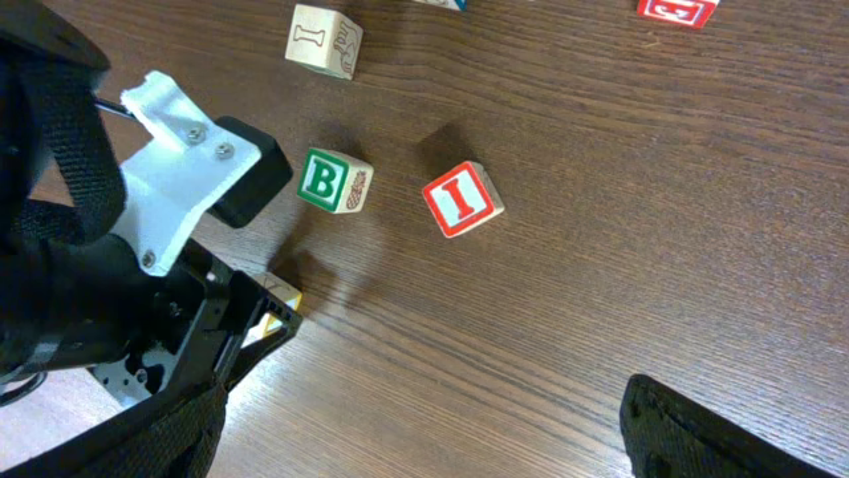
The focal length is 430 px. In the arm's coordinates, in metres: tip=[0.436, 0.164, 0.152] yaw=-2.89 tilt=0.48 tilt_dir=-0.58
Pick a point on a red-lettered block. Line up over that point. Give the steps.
Red-lettered block: at (460, 197)
Spot straight below the gripper: (515, 279)
Gap right in the image ≈ -0.024 m
Gap up in the image ≈ 0.046 m
Image right, in the arm's axes = (cos(yaw), sin(yaw)) = (cos(-2.89), sin(-2.89)) = (-0.969, -0.249)
Image up, in the arm's axes = (-sin(yaw), cos(yaw)) = (0.249, -0.969)
Move = gap right * image right + gap up * image up = -0.024 * (-0.969, -0.249) + 0.046 * (0.249, -0.969) = (0.035, -0.039) m
Target = tip + move = (0.436, 0.164) + (0.035, -0.039) = (0.471, 0.125) m
Distance to move = sqrt(0.035^2 + (-0.039)^2) = 0.052 m
Lined up before moving (within 0.02 m)? 0.052 >= 0.02, so no
